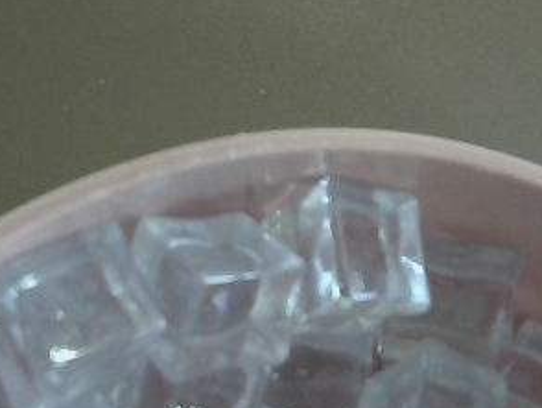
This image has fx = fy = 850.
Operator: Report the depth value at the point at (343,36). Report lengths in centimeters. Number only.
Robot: 24.0
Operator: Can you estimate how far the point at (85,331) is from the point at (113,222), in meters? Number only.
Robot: 0.026
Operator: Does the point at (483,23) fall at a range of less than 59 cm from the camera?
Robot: Yes
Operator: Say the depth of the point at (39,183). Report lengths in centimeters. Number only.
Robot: 21.4
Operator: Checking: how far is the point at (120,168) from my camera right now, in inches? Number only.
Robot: 8.6
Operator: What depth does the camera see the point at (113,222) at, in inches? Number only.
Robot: 7.1
